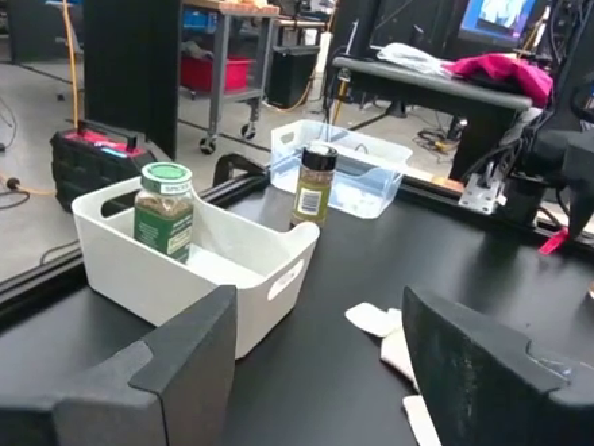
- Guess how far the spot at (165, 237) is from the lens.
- 0.397 m
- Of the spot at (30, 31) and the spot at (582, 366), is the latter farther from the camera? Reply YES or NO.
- NO
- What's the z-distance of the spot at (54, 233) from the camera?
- 1.955 m
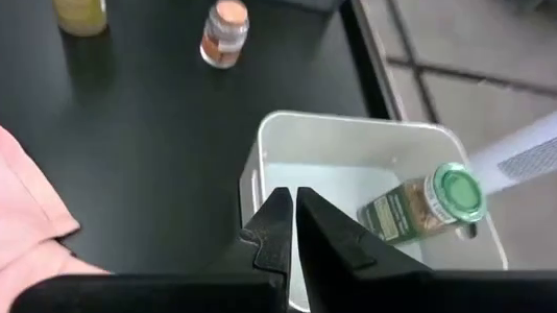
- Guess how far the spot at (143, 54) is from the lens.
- 0.331 m
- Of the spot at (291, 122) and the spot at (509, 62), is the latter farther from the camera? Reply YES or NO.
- YES
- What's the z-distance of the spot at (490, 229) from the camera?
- 0.281 m
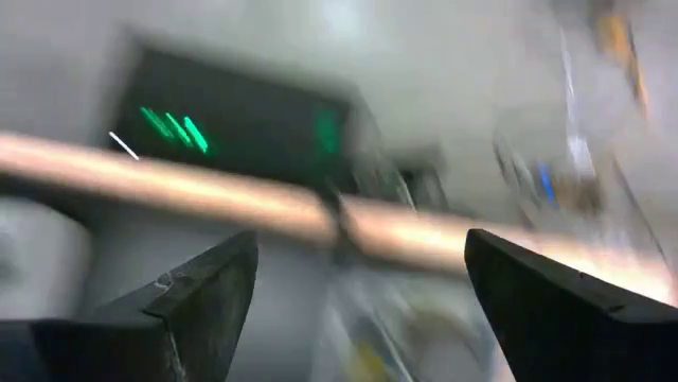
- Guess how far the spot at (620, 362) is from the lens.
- 0.057 m
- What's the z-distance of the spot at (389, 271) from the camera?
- 0.294 m
